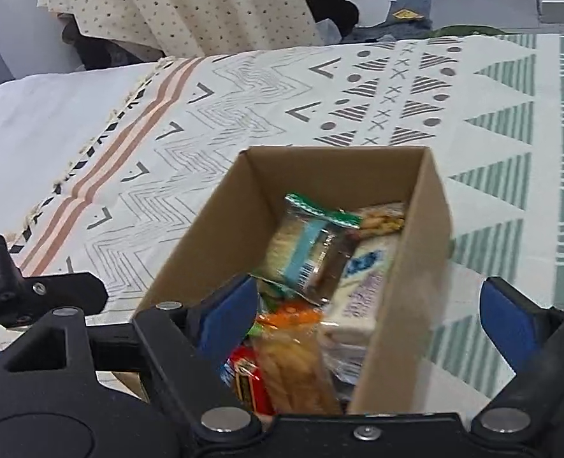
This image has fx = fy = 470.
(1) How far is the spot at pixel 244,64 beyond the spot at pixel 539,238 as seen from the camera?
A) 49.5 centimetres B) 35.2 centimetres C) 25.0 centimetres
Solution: B) 35.2 centimetres
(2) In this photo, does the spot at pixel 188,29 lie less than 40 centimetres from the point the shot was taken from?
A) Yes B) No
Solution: B) No
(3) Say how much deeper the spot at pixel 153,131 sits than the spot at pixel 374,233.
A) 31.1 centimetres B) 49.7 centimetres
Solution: A) 31.1 centimetres
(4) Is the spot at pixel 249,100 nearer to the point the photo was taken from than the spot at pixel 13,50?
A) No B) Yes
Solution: B) Yes
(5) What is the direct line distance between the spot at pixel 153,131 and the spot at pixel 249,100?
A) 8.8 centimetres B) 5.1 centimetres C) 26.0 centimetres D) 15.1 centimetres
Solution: D) 15.1 centimetres
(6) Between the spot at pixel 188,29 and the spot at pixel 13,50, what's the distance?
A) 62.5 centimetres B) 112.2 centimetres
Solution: B) 112.2 centimetres
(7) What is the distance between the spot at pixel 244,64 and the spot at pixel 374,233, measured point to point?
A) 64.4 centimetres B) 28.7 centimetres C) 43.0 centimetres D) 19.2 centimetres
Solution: C) 43.0 centimetres
